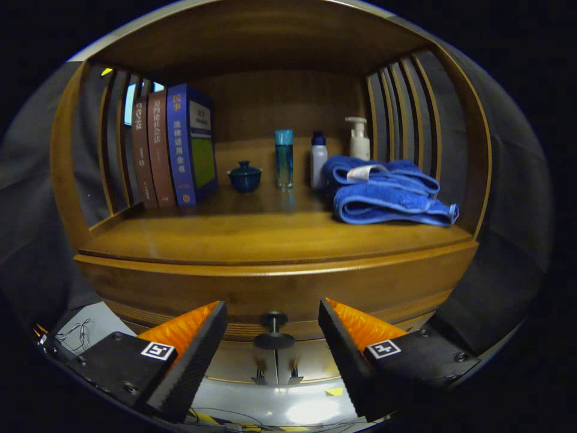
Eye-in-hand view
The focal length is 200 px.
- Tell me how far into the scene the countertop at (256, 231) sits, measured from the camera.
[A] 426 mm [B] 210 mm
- B
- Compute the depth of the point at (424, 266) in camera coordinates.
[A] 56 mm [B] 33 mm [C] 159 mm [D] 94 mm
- C
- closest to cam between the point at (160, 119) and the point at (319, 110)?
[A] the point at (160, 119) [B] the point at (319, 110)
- A
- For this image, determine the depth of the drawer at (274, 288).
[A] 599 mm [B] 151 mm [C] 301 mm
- B
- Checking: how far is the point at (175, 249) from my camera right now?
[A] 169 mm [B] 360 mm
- A
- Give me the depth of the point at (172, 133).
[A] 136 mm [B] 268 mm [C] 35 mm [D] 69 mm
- B
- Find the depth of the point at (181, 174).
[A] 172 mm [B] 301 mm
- B
